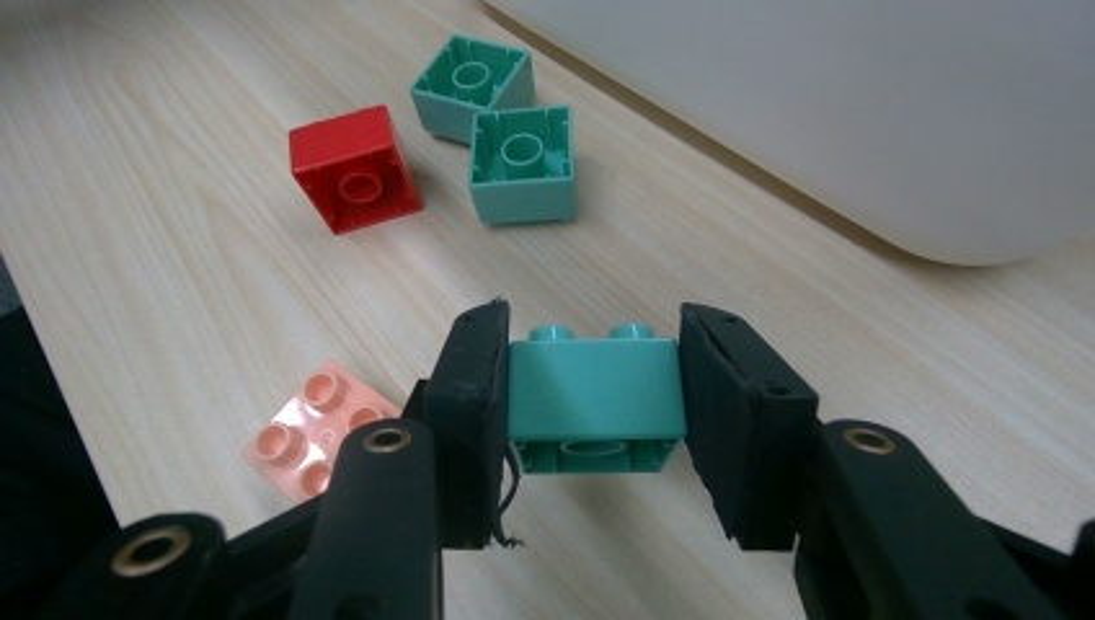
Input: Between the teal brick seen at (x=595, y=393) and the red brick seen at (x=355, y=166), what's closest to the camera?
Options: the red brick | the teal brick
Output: the teal brick
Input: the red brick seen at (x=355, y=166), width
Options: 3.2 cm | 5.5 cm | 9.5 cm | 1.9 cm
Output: 3.2 cm
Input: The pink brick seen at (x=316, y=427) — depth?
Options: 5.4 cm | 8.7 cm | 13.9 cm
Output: 13.9 cm
